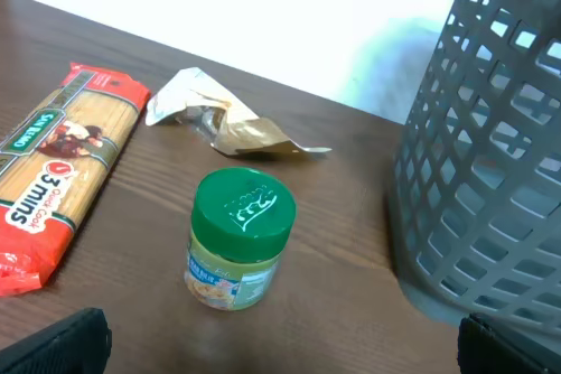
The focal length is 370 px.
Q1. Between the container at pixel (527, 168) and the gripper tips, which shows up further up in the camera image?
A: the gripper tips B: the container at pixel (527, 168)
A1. B

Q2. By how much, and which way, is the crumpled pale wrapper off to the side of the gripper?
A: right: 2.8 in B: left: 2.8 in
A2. B

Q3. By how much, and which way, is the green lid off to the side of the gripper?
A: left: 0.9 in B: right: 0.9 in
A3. A

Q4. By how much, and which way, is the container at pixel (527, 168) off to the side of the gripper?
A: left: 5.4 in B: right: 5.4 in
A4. B

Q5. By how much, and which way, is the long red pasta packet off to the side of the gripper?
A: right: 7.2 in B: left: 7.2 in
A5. B

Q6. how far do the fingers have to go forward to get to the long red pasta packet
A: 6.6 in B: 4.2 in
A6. A

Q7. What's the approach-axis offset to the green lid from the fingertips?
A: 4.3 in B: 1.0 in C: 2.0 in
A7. A

